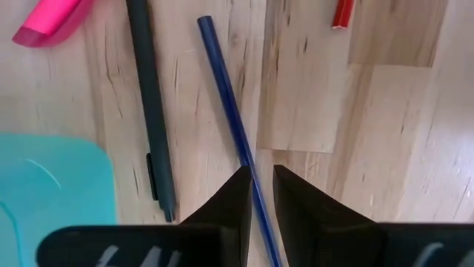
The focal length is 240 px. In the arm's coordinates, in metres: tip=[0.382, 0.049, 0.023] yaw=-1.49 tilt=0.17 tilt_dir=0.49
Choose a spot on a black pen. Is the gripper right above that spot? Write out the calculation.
Black pen: at (158, 162)
Where the gripper would land: (263, 153)
Gap right in the picture ≈ -0.059 m
Gap up in the picture ≈ -0.003 m
Picture right, in the arm's axes = (cos(yaw), sin(yaw)) = (cos(-1.49), sin(-1.49)) = (0.081, -0.997)
Picture up, in the arm's axes = (-sin(yaw), cos(yaw)) = (0.997, 0.081)
Move = gap right × picture right + gap up × picture up = -0.059 × (0.081, -0.997) + (-0.003) × (0.997, 0.081) = (-0.008, 0.059) m
Goal = tip + move = (0.382, 0.049) + (-0.008, 0.059) = (0.374, 0.108) m
Length of the move = √((-0.008)² + 0.059²) = 0.060 m
Lined up (within 0.02 m)? 0.060 ≥ 0.02, so no
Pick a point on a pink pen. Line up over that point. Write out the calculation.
Pink pen: at (56, 17)
Where the gripper would land: (263, 153)
Gap right in the picture ≈ -0.103 m
Gap up in the picture ≈ 0.073 m
Picture right, in the arm's axes = (cos(yaw), sin(yaw)) = (cos(-1.49), sin(-1.49)) = (0.081, -0.997)
Picture up, in the arm's axes = (-sin(yaw), cos(yaw)) = (0.997, 0.081)
Move = gap right × picture right + gap up × picture up = -0.103 × (0.081, -0.997) + 0.073 × (0.997, 0.081) = (0.064, 0.109) m
Goal = tip + move = (0.382, 0.049) + (0.064, 0.109) = (0.446, 0.158) m
Length of the move = √(0.064² + 0.109²) = 0.126 m
Lined up before the move (within 0.02 m)? 0.126 ≥ 0.02, so no
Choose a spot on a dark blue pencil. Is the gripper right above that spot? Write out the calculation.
Dark blue pencil: at (204, 21)
Where the gripper would land: (263, 153)
Gap right in the picture ≈ -0.031 m
Gap up in the picture ≈ 0.071 m
Picture right, in the arm's axes = (cos(yaw), sin(yaw)) = (cos(-1.49), sin(-1.49)) = (0.081, -0.997)
Picture up, in the arm's axes = (-sin(yaw), cos(yaw)) = (0.997, 0.081)
Move = gap right × picture right + gap up × picture up = -0.031 × (0.081, -0.997) + 0.071 × (0.997, 0.081) = (0.068, 0.037) m
Goal = tip + move = (0.382, 0.049) + (0.068, 0.037) = (0.450, 0.086) m
Length of the move = √(0.068² + 0.037²) = 0.077 m
Lined up (within 0.02 m)? 0.077 ≥ 0.02, so no
